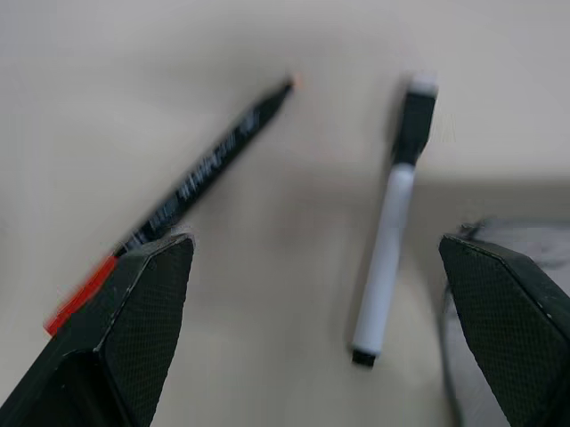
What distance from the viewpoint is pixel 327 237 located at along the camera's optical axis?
0.130m

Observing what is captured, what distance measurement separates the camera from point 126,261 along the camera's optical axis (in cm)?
7.3

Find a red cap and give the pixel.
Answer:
[82,294]

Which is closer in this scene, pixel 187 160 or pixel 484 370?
pixel 484 370

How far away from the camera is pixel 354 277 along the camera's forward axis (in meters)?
0.126

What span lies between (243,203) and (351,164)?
44 millimetres

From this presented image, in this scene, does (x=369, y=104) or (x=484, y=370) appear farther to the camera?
(x=369, y=104)

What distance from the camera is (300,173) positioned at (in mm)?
138

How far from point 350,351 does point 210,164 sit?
0.284ft

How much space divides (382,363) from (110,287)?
0.091 m

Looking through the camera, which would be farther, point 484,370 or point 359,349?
point 359,349

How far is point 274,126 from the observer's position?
0.473 ft

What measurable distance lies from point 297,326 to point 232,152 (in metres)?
0.071

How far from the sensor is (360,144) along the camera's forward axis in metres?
0.139

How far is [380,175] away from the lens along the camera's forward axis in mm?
135

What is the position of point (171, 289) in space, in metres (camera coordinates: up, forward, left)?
(-0.018, 0.084, 0.027)

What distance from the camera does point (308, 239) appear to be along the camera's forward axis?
0.428 ft

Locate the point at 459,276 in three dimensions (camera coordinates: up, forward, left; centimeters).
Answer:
(-1.6, 9.2, -4.6)
